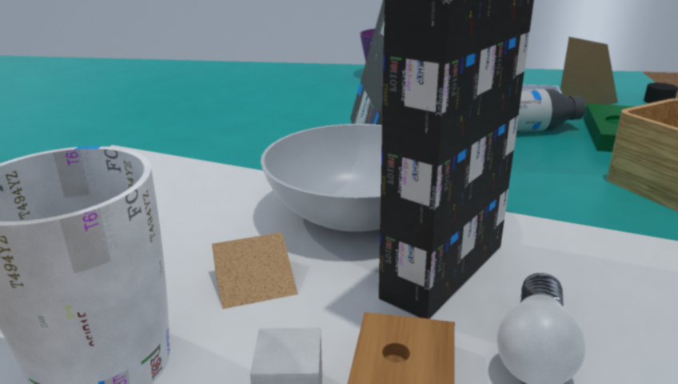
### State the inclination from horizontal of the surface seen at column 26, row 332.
86°.

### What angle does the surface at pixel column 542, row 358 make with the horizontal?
70°.

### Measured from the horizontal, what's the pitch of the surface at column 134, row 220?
89°.

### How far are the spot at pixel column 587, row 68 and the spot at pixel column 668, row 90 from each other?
5 inches.

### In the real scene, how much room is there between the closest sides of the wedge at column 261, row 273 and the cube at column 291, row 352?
3 inches.

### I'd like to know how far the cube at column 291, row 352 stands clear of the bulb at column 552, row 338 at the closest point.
4 inches.

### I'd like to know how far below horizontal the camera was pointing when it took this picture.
26°.

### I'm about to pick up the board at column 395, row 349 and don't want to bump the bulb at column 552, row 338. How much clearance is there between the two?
1 inch.

